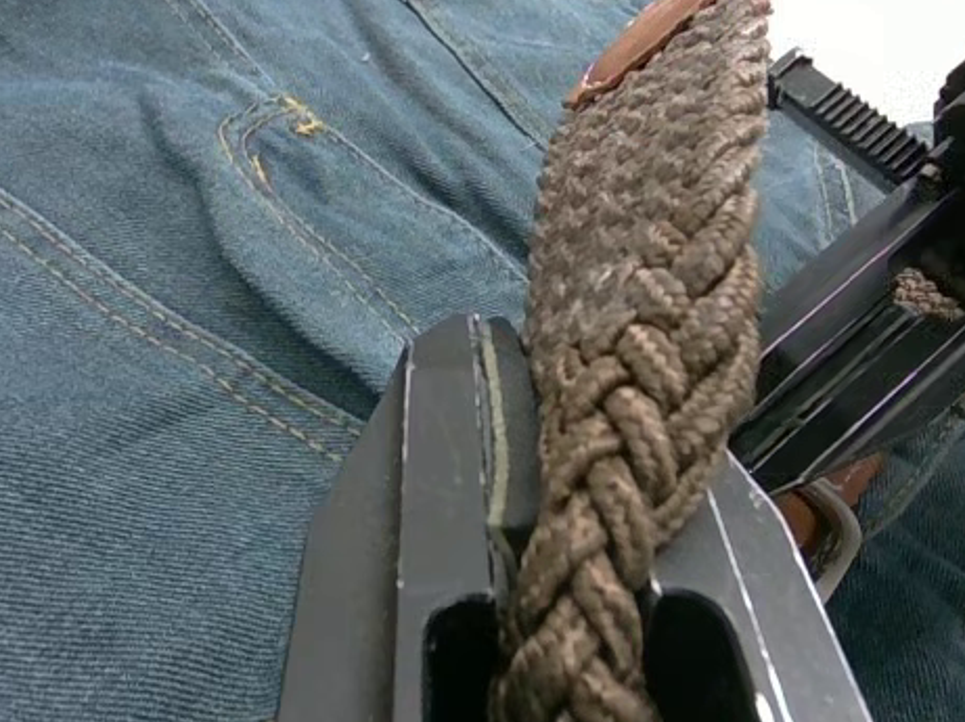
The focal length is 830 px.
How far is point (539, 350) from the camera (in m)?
0.073
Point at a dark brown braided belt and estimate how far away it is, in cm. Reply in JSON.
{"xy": [641, 348], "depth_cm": 6.1}
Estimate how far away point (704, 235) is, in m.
0.065
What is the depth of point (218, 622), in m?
0.145
